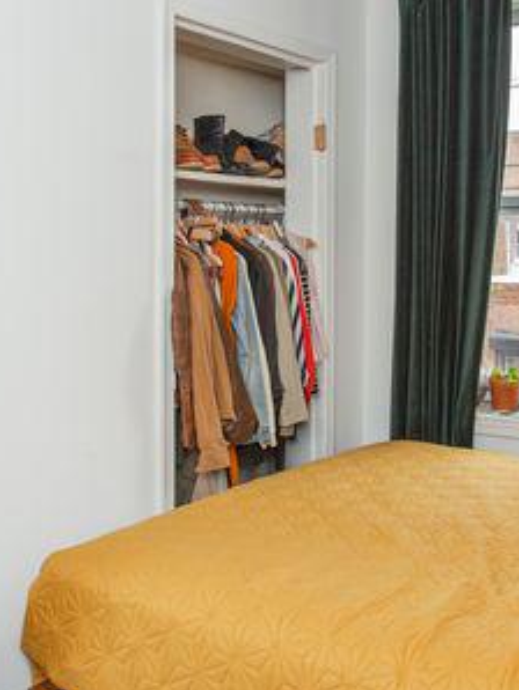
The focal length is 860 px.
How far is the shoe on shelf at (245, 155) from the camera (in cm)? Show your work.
Edges: (222, 152), (276, 152)
Physical span ~ 19.9 cm
Apparent span = 276 - 222 = 54 px
Distance = focal length * physical span / apparent span = 860 * 19.9 / 54 = 316.9 cm
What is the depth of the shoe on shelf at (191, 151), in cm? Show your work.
Edges: (180, 125), (180, 169)
Physical span ~ 15.2 cm
Apparent span = 169 - 125 = 44 px
Distance = focal length * physical span / apparent span = 860 * 15.2 / 44 = 297.1 cm
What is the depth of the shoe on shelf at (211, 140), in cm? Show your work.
Edges: (218, 114), (218, 166)
Physical span ~ 18.9 cm
Apparent span = 166 - 114 = 52 px
Distance = focal length * physical span / apparent span = 860 * 18.9 / 52 = 312.6 cm
